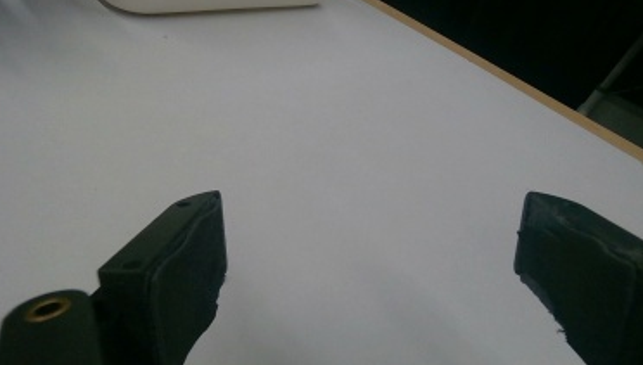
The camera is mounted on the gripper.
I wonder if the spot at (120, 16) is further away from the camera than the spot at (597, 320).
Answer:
yes
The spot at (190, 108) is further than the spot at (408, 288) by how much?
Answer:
Around 6.5 centimetres, I think.
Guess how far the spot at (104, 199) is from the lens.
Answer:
17.5 centimetres from the camera.
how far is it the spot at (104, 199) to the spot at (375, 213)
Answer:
Around 13.3 centimetres, point to point.
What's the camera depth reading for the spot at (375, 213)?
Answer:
It's 20.7 centimetres away.
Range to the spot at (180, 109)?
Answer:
23.7 centimetres, roughly.
